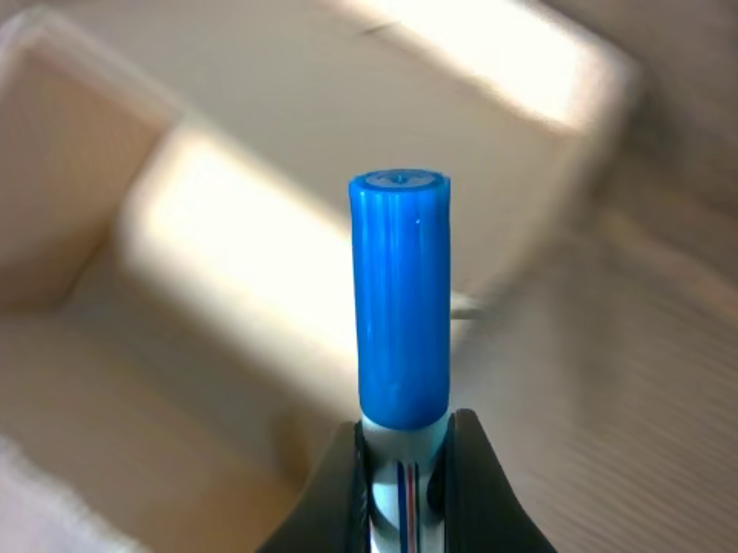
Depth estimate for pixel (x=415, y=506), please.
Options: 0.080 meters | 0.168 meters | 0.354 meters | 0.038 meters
0.080 meters
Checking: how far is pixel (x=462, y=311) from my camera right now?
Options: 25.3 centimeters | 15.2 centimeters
25.3 centimeters
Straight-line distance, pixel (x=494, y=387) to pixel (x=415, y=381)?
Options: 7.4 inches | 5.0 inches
7.4 inches
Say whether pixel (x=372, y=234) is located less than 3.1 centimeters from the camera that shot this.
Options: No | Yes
No
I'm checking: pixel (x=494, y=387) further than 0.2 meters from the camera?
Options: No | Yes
Yes
